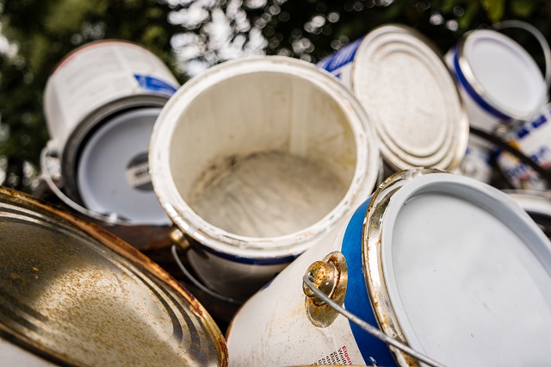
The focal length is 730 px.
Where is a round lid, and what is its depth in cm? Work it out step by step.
Location: (411, 99)
Opposite edges: (376, 28), (443, 168)
Apparent span = √((443 − 376)² + (168 − 28)²) = 155 px
True span ≈ 14.0 cm
Distance from the camera = focal length × true span ÷ apparent span = 730 × 14.0 ÷ 155 = 65.9 cm
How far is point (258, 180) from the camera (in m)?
0.716
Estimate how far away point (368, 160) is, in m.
0.568
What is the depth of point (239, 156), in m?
0.717
